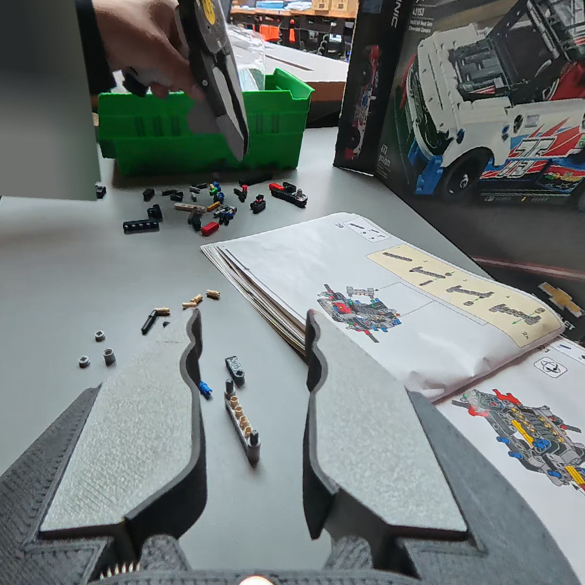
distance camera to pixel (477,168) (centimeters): 41
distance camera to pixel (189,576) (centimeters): 4
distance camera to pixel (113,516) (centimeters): 6
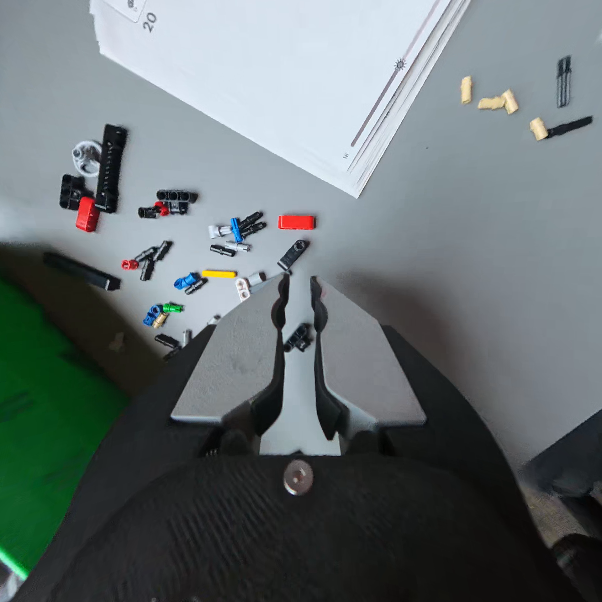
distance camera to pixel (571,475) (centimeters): 30
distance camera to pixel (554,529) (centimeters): 79
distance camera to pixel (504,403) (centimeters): 18
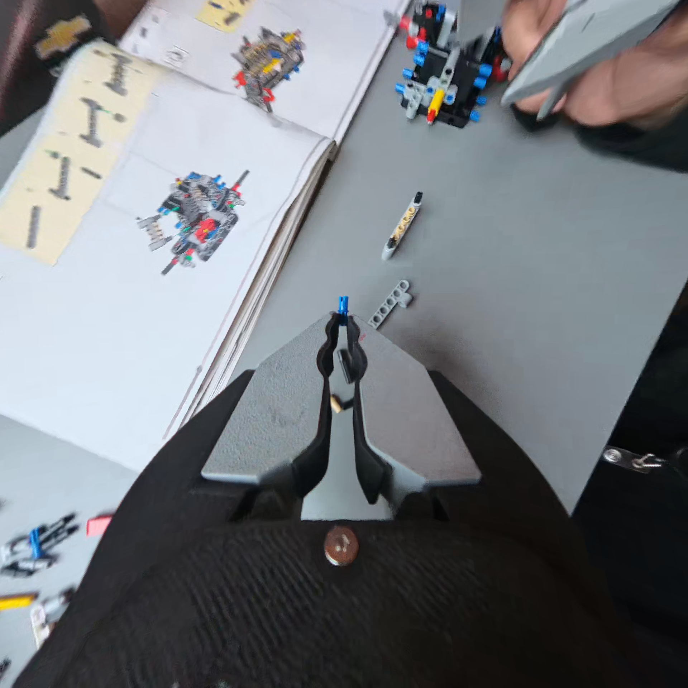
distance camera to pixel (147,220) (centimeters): 21
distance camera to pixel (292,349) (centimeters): 11
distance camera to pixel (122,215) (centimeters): 21
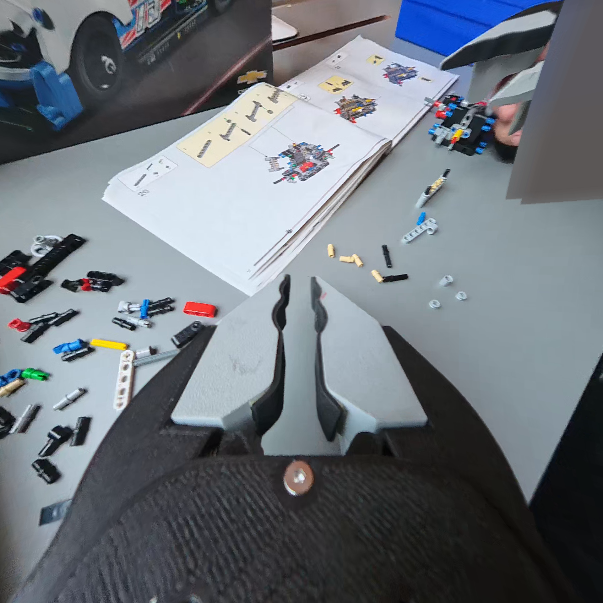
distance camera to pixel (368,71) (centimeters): 41
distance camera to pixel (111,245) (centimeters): 22
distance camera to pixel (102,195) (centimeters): 25
